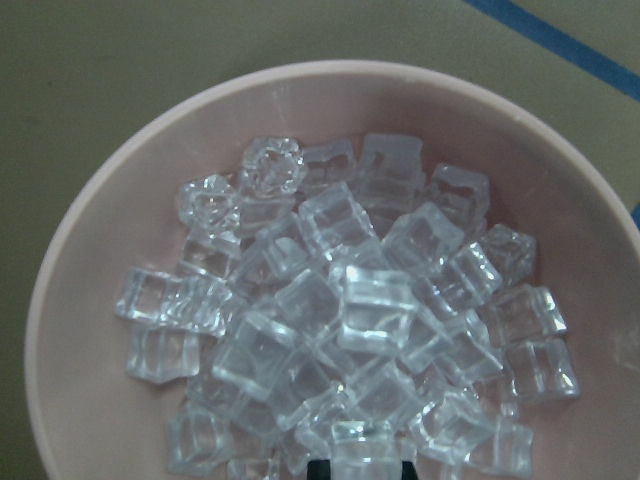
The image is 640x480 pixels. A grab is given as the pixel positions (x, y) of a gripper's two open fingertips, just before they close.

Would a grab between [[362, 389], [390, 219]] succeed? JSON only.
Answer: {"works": true}

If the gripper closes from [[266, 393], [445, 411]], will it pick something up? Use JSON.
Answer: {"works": false, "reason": "misses"}

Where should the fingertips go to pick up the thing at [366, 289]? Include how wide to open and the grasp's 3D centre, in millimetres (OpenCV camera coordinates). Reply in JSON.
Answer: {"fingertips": [[307, 294], [431, 312]], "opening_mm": 47, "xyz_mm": [18, 24, 174]}

